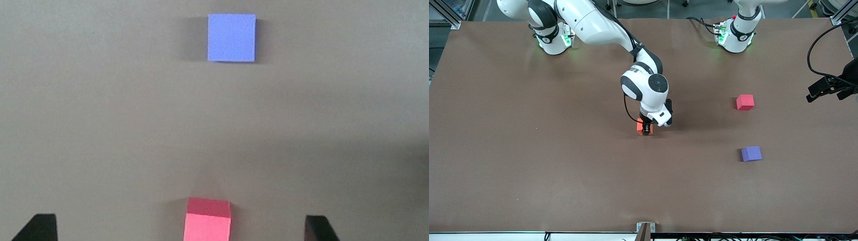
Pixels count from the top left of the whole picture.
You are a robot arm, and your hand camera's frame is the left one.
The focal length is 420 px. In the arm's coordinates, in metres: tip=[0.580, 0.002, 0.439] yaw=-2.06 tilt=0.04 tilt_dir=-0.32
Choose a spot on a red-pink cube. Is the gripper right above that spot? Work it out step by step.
Red-pink cube: at (206, 228)
Where the gripper would land: (202, 109)
Gap right in the picture ≈ 0.003 m
Gap up in the picture ≈ -0.155 m
Picture right, in the arm's axes = (cos(yaw), sin(yaw)) = (cos(-2.06), sin(-2.06)) = (-0.470, -0.883)
Picture up, in the arm's axes = (-sin(yaw), cos(yaw)) = (0.883, -0.470)
Move = gap right * picture right + gap up * picture up = 0.003 * (-0.470, -0.883) + (-0.155) * (0.883, -0.470) = (-0.138, 0.070) m
Target = tip + move = (0.580, 0.002) + (-0.138, 0.070) = (0.442, 0.072) m
Distance to move = sqrt((-0.138)^2 + 0.070^2) = 0.155 m
Lined up (within 0.02 m)? 0.155 >= 0.02, so no
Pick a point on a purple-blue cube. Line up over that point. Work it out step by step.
Purple-blue cube: at (231, 38)
Where the gripper would land: (202, 109)
Gap right in the picture ≈ 0.039 m
Gap up in the picture ≈ 0.097 m
Picture right, in the arm's axes = (cos(yaw), sin(yaw)) = (cos(-2.06), sin(-2.06)) = (-0.470, -0.883)
Picture up, in the arm's axes = (-sin(yaw), cos(yaw)) = (0.883, -0.470)
Move = gap right * picture right + gap up * picture up = 0.039 * (-0.470, -0.883) + 0.097 * (0.883, -0.470) = (0.067, -0.080) m
Target = tip + move = (0.580, 0.002) + (0.067, -0.080) = (0.647, -0.078) m
Distance to move = sqrt(0.067^2 + (-0.080)^2) = 0.104 m
Lined up to begin with (within 0.02 m)? 0.104 >= 0.02, so no
